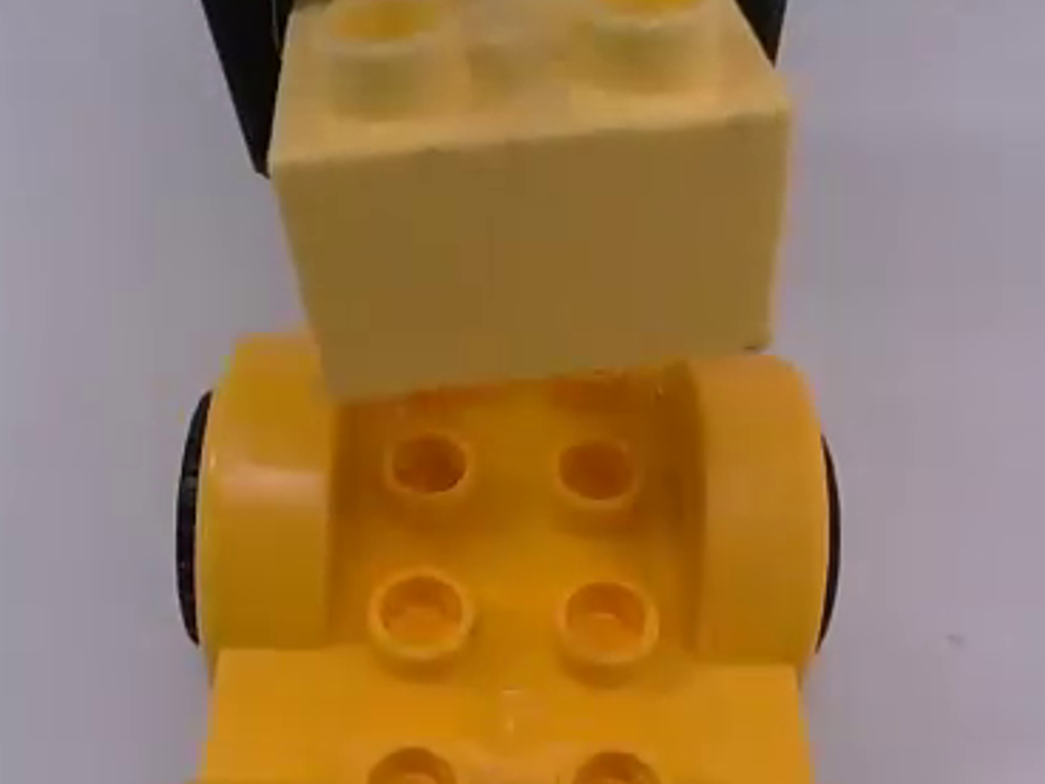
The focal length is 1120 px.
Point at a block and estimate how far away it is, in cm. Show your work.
Location: (532, 143)
Opposite edges: (270, 164), (789, 105)
Apparent size = √((789 − 270)² + (164 − 105)²) = 522 px
Physical size ≈ 3.3 cm
Depth = focal length × physical size ÷ apparent size = 1120 × 3.3 ÷ 522 = 7.1 cm
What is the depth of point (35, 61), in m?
0.186
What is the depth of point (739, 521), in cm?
9.6
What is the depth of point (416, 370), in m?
0.081
